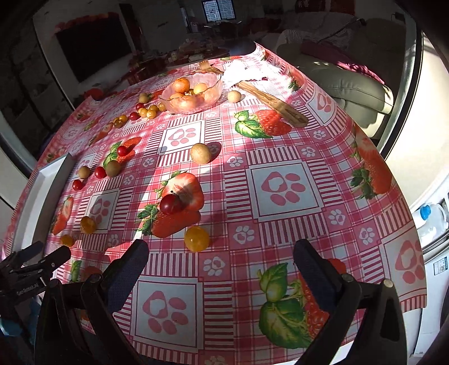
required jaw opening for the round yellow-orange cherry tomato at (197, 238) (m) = 0.02
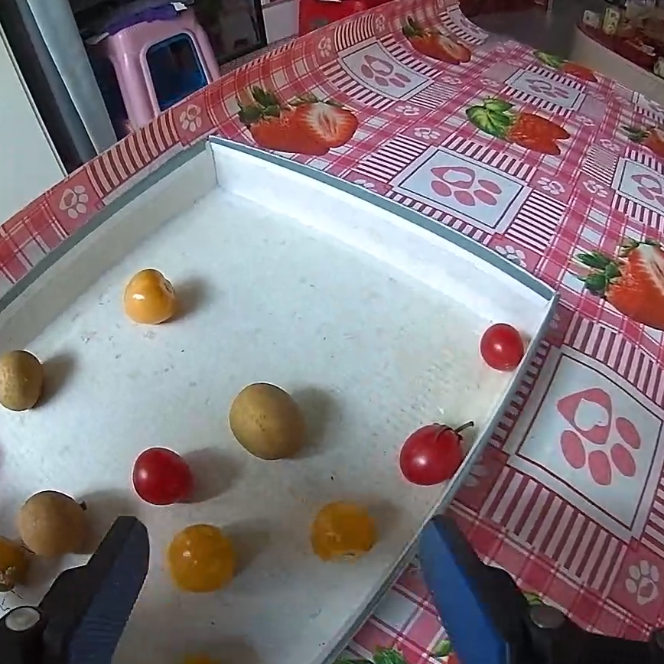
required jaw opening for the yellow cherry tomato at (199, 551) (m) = 0.02
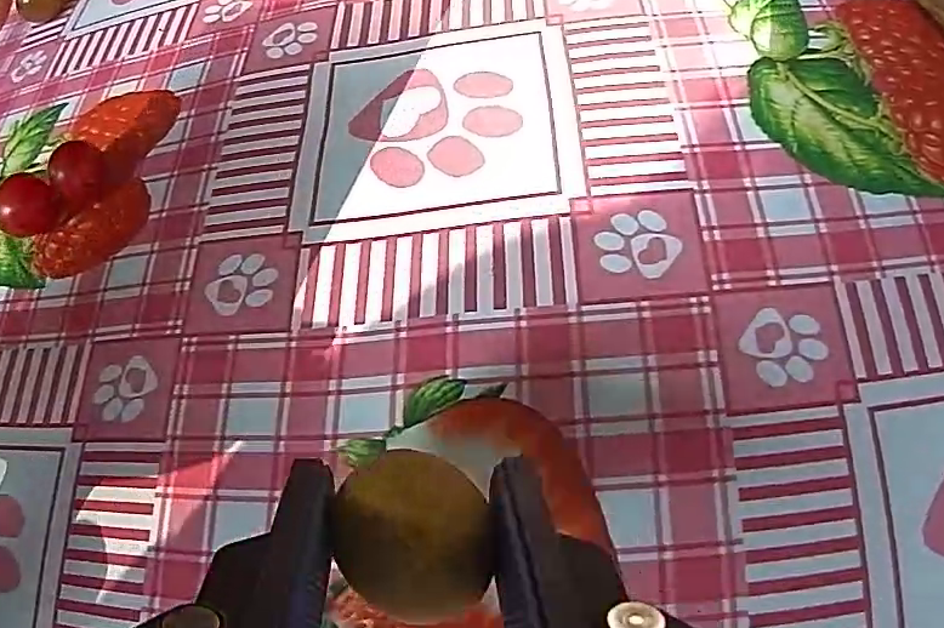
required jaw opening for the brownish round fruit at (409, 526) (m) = 0.03
